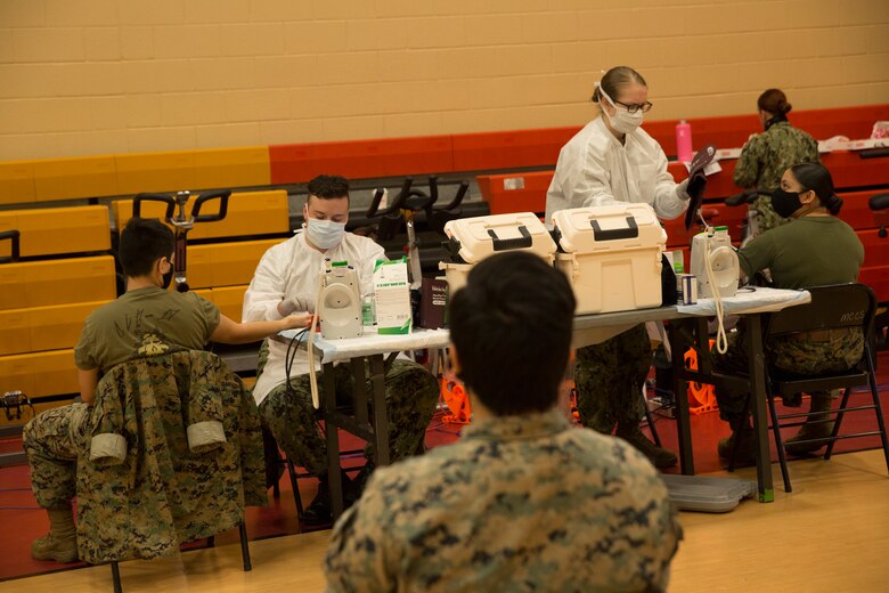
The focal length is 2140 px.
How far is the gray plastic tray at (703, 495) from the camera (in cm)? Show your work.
Edges: (666, 488), (756, 492)
Real size ≈ 33.2 cm
Size in pixels = √((756 - 666)² + (492 - 488)²) = 90 px
Depth = focal length · real size / size in pixels = 2140 · 33.2 / 90 = 789.4 cm
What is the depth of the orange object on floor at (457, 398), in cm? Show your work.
Edges: (449, 371), (453, 423)
Real size ≈ 27.1 cm
Size in pixels = √((453 - 449)² + (423 - 371)²) = 52 px
Depth = focal length · real size / size in pixels = 2140 · 27.1 / 52 = 1115.3 cm
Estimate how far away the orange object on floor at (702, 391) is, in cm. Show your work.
Edges: (709, 339), (713, 412)
Real size ≈ 37.9 cm
Size in pixels = √((713 - 709)² + (412 - 339)²) = 73 px
Depth = focal length · real size / size in pixels = 2140 · 37.9 / 73 = 1111.0 cm
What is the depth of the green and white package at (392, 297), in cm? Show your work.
Edges: (389, 260), (395, 335)
Real size ≈ 25.7 cm
Size in pixels = √((395 - 389)² + (335 - 260)²) = 75 px
Depth = focal length · real size / size in pixels = 2140 · 25.7 / 75 = 733.3 cm
